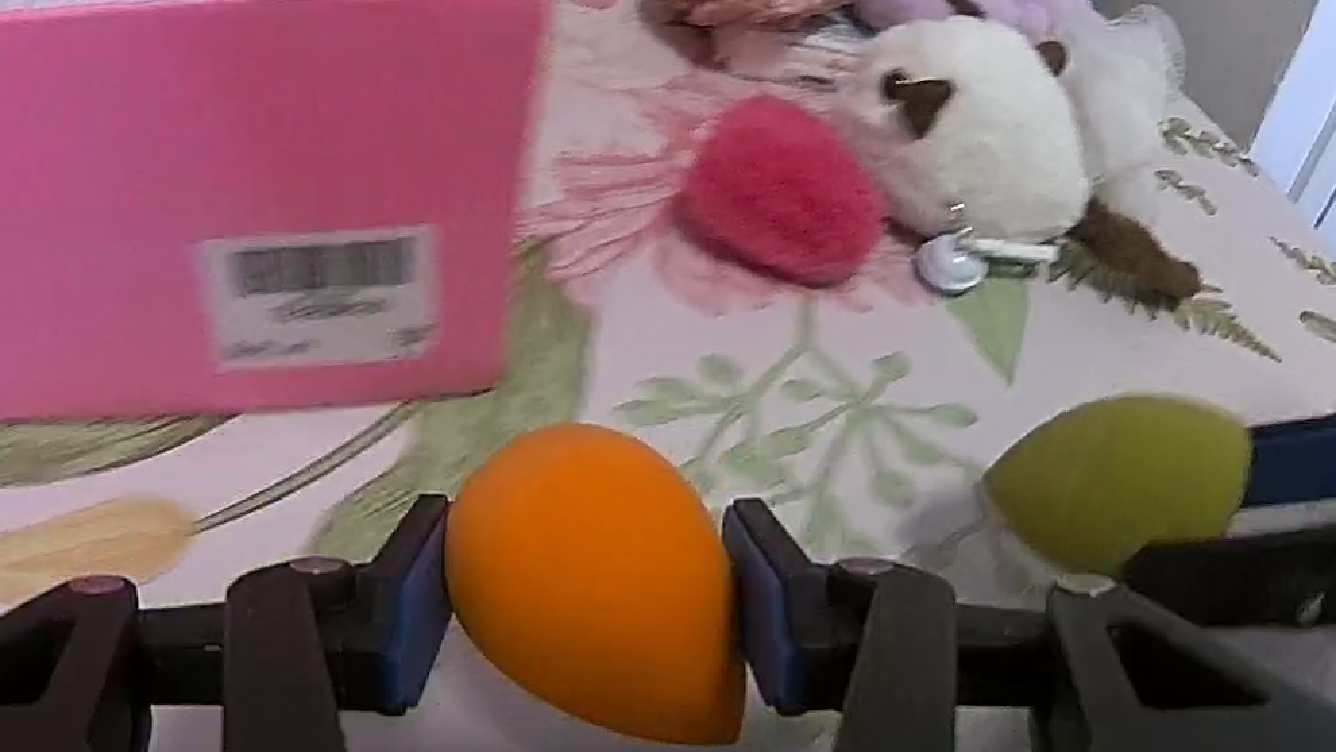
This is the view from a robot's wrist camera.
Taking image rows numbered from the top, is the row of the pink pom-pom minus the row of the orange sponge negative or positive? Negative
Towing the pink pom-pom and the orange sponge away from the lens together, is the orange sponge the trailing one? Yes
